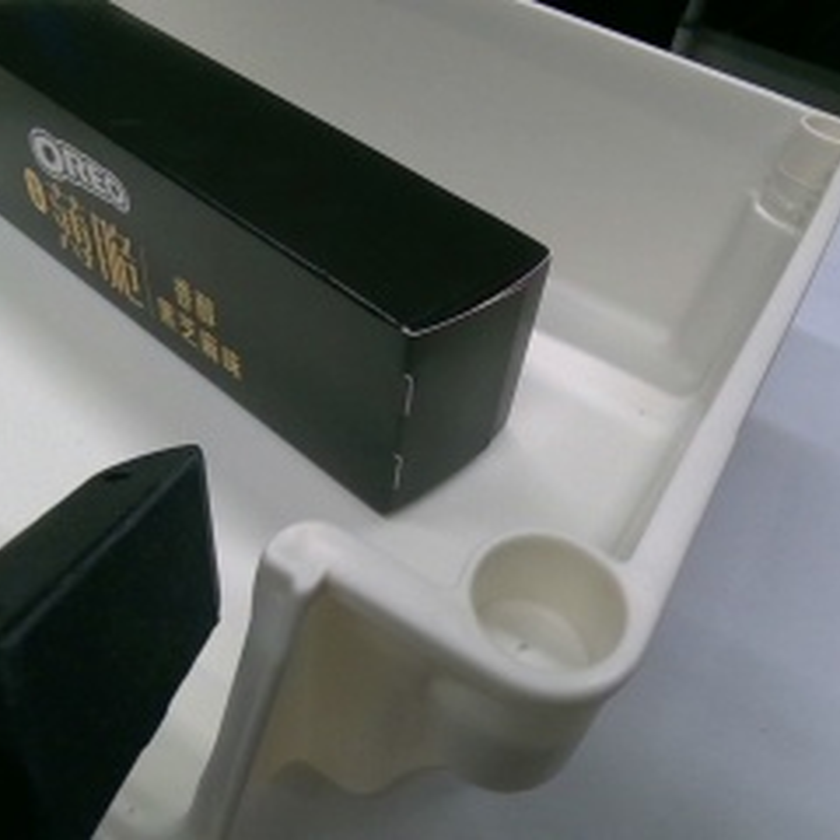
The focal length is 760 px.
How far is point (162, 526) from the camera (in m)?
0.078
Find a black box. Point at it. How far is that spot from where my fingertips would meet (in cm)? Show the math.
Where the fingertips would meet: at (548, 478), depth ~ 11.2 cm
Black box: at (327, 281), depth ~ 14.7 cm
Ahead = object depth - fingertip depth = 14.7 - 11.2 = 3.5 cm
Right of the fingertips ~ -4.0 cm
Down from the fingertips ~ -3.5 cm
Straight-line distance = sqrt(ahead**2 + right**2 + down**2) = sqrt(3.5**2 + (-4.0)**2 + (-3.5)**2) = 6.4 cm
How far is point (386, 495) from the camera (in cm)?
17.3
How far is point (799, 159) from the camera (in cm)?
19.9
